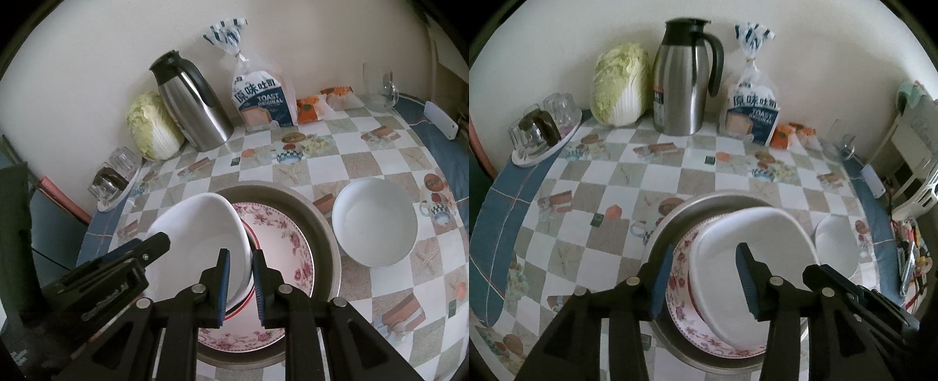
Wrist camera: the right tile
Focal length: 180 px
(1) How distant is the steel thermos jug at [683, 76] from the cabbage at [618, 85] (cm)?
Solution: Around 13.6 cm.
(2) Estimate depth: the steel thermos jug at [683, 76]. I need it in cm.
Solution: 29.6 cm.
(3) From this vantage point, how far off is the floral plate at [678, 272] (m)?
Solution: 0.192 m, roughly.
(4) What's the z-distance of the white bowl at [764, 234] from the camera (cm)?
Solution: Looks like 16.2 cm.
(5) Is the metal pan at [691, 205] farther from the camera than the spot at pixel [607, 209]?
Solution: No.
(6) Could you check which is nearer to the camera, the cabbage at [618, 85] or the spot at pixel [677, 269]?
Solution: I'd say the spot at pixel [677, 269].
